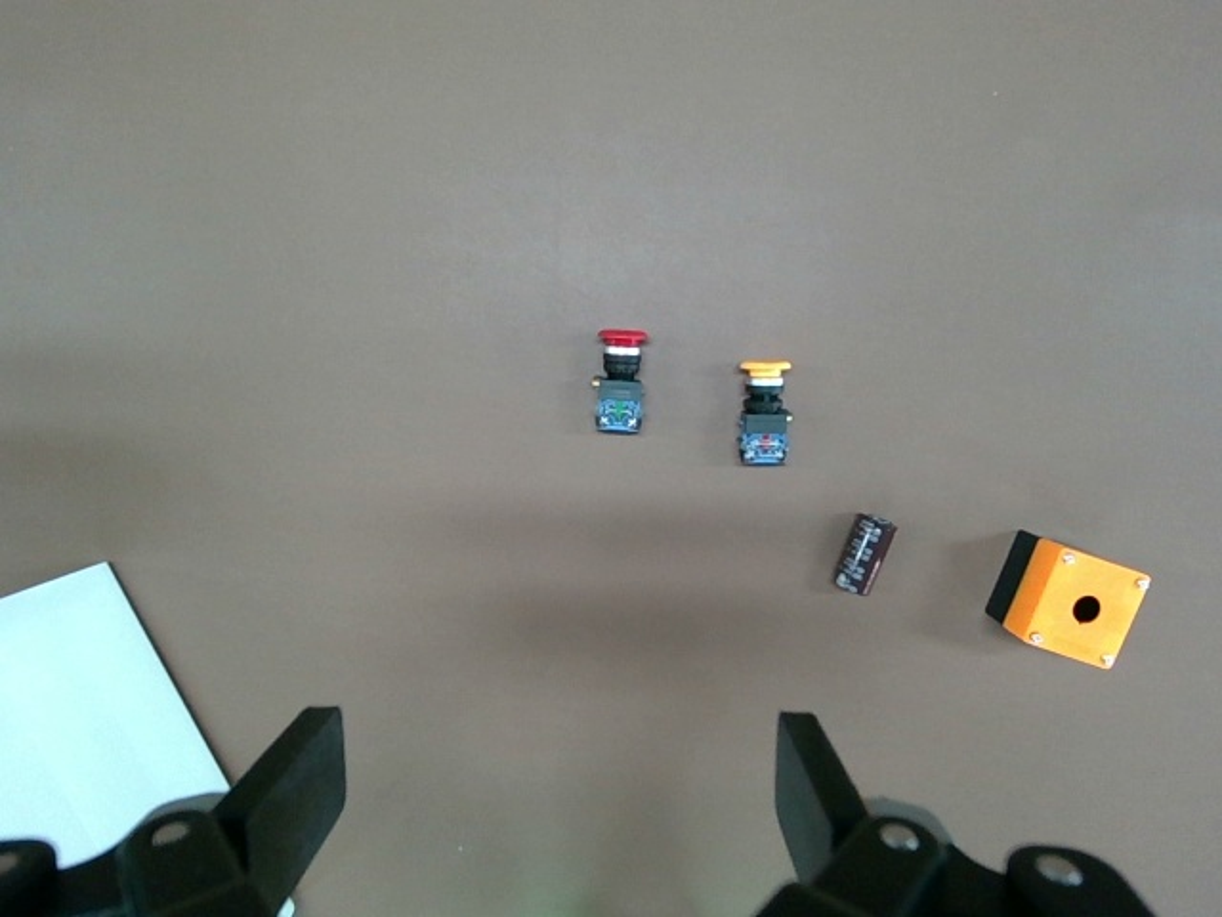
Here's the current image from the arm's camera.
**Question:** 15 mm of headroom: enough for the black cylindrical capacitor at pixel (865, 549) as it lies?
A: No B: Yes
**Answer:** A

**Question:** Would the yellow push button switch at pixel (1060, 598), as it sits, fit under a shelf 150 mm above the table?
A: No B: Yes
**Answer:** B

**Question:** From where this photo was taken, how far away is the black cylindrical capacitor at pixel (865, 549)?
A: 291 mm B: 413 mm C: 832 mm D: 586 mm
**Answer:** D

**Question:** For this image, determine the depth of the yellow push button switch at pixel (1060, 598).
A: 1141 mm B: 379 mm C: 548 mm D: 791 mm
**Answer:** C

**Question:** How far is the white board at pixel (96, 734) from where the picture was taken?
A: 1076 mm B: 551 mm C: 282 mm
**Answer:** B

